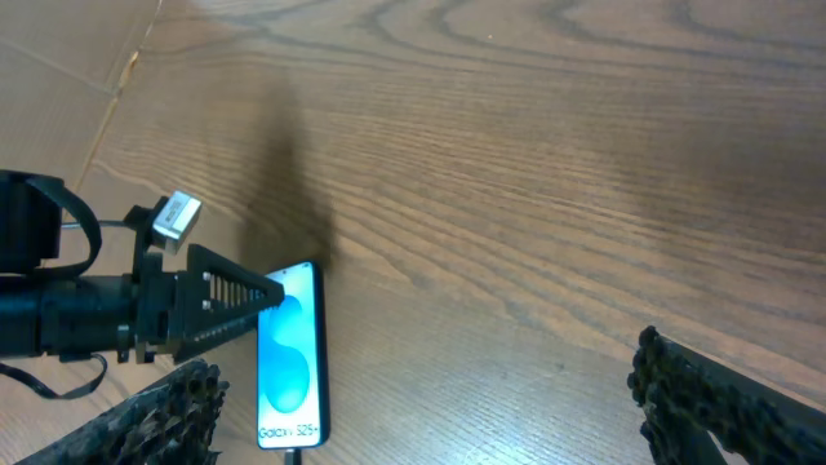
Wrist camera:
Figure out the three-component gripper-frame offset to the phone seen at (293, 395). In millimetres, please.
Left: 100 mm, down: 206 mm and forward: 194 mm.
